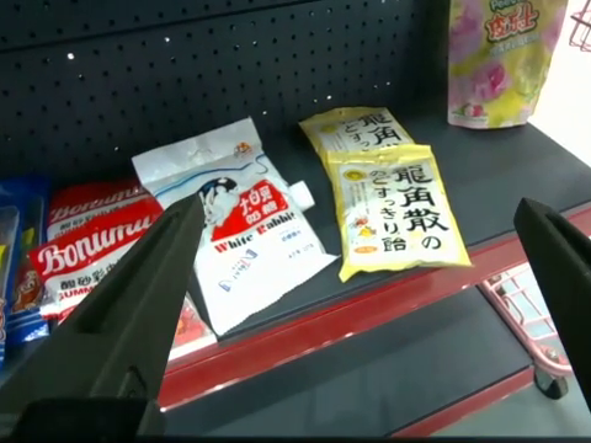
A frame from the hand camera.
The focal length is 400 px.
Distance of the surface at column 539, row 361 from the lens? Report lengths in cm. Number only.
71.1
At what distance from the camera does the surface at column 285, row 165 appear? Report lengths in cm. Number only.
53.4
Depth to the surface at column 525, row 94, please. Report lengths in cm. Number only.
54.1
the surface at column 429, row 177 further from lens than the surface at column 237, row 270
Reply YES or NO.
YES
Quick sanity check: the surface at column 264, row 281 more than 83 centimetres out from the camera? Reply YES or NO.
NO
